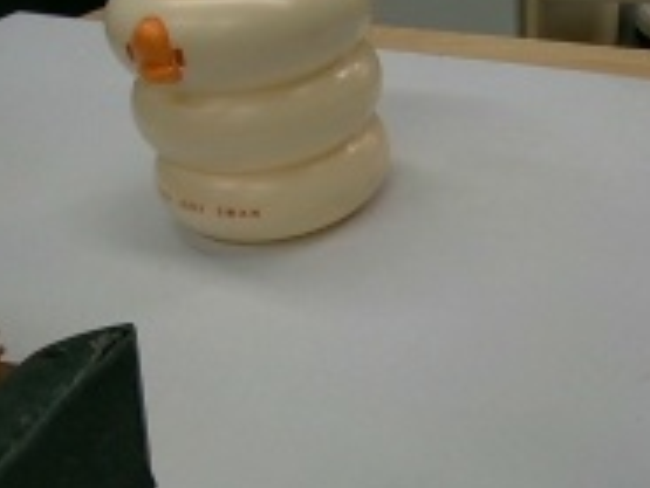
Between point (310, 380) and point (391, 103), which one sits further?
point (391, 103)

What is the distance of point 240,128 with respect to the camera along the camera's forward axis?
0.287 meters

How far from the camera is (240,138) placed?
28.9 cm

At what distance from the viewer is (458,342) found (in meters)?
0.252

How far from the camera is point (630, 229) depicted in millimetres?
291

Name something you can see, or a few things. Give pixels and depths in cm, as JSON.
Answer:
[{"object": "ringed cup", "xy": [251, 78], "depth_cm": 27.8}]

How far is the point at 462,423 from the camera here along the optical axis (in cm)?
22.1

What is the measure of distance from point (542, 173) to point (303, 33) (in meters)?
0.127

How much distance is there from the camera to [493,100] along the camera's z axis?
41.2 cm

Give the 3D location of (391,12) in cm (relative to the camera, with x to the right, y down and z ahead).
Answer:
(14.4, -47.9, 162.8)

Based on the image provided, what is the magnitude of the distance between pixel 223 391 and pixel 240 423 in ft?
0.057

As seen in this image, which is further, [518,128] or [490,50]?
[490,50]

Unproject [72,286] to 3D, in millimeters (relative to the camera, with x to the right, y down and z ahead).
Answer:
(-101, 18, 318)

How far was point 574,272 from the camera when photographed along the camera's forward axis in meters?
0.273

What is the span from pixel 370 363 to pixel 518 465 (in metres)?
0.064

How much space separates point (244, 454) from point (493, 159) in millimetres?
194

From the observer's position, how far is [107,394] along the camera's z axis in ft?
0.288

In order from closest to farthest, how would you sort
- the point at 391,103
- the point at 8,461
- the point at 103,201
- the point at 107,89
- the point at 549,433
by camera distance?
1. the point at 8,461
2. the point at 549,433
3. the point at 103,201
4. the point at 391,103
5. the point at 107,89
